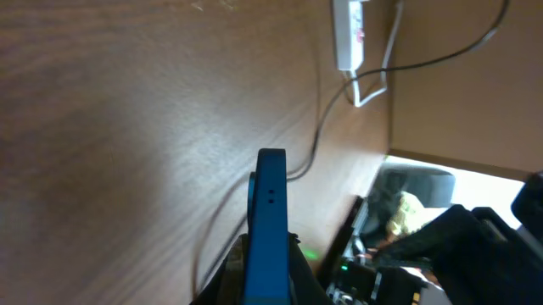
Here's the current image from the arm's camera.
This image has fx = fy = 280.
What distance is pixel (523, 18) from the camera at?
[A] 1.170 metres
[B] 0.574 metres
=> B
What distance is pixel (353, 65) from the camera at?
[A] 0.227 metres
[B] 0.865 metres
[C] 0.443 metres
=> C
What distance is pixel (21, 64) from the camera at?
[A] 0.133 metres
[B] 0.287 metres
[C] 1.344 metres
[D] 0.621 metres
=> A
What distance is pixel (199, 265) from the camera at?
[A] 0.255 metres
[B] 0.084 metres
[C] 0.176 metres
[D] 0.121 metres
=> A
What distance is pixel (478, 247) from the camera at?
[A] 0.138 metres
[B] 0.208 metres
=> B
